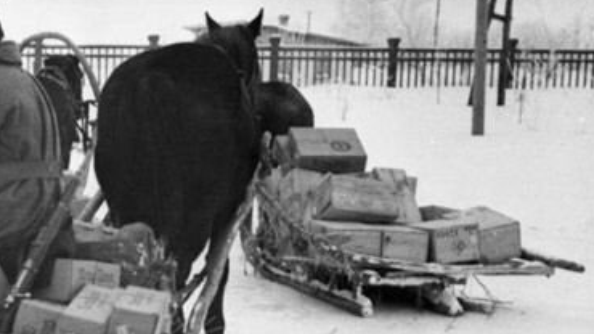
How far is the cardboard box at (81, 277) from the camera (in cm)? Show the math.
Edges: (48, 280), (119, 286)
Physical size ≈ 26.4 cm
Size in pixels = √((119 - 48)² + (286 - 280)²) = 71 px
Focal length ≈ 1330 px
Depth = focal length · physical size / size in pixels = 1330 · 26.4 / 71 = 494.5 cm
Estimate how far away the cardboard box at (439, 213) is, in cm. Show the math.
Edges: (420, 213), (461, 210)
Physical size ≈ 31.3 cm
Size in pixels = √((461 - 420)² + (213 - 210)²) = 41 px
Depth = focal length · physical size / size in pixels = 1330 · 31.3 / 41 = 1015.3 cm
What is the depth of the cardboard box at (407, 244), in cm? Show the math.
Edges: (381, 244), (428, 244)
Physical size ≈ 32.6 cm
Size in pixels = 428 - 381 = 47 px
Depth = focal length · physical size / size in pixels = 1330 · 32.6 / 47 = 922.5 cm
